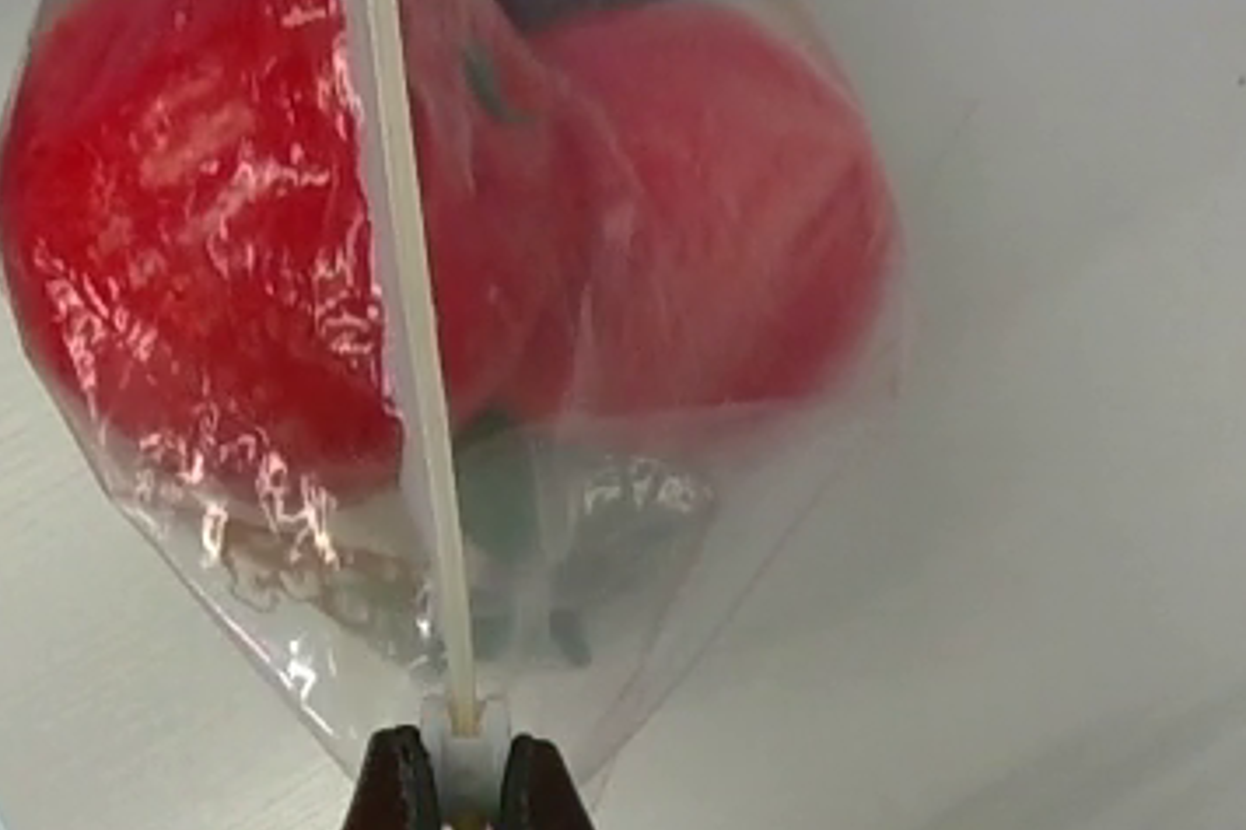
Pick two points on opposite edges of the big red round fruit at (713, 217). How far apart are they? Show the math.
Real size ≈ 6.3 cm
Edge pixels: (700, 412), (727, 13)
Size in the image = √((727 − 700)² + (412 − 13)²) = 400 px
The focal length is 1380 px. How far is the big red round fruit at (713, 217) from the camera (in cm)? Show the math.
Depth = focal length × real size ÷ size in the image = 1380 × 6.3 ÷ 400 = 21.7 cm
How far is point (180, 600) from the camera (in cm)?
36.7
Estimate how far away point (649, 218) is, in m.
0.200
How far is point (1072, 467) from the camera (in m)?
0.351
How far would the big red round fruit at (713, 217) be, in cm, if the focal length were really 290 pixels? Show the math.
Depth = focal length × real size ÷ size in the image = 290 × 6.3 ÷ 400 = 4.6 cm
